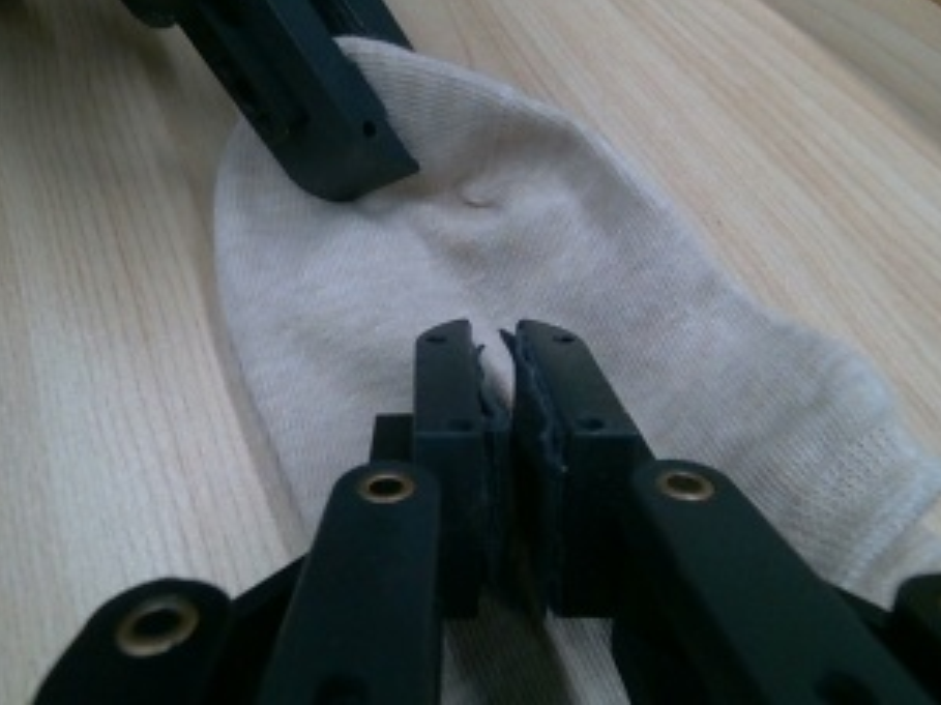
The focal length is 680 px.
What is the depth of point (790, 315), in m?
0.128
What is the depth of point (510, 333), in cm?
10.4
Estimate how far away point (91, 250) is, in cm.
13.4
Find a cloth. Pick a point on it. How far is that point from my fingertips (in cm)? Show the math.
Where the fingertips would meet: pixel (490, 371), depth: about 11.2 cm
Cloth: pixel (526, 231), depth: about 11.3 cm
Ahead = object depth - fingertip depth = 11.3 - 11.2 = 0.1 cm
Right of the fingertips: about 0.6 cm
Down from the fingertips: about -2.3 cm
Total distance = sqrt(ahead^2 + right^2 + down^2) = sqrt(0.1^2 + 0.6^2 + (-2.3)^2) = 2.4 cm
